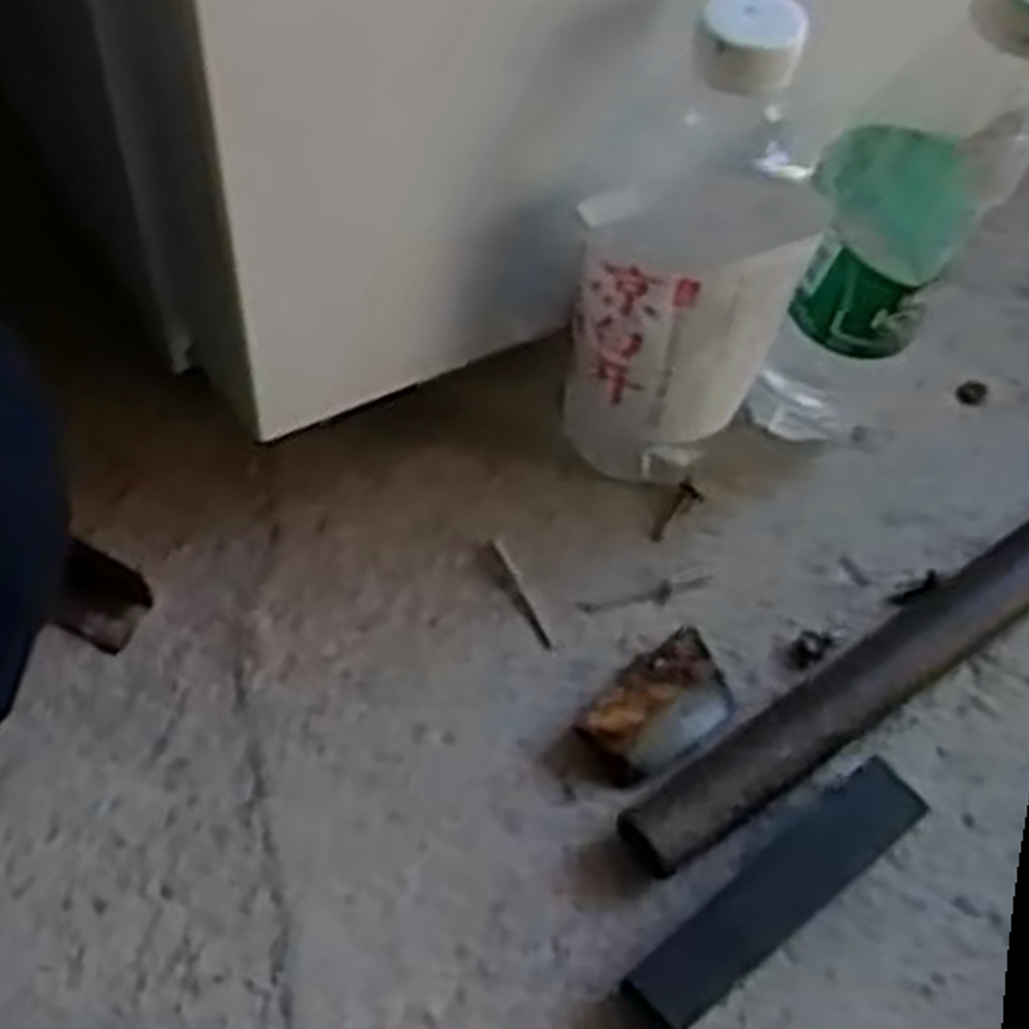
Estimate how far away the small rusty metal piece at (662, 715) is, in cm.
57.1
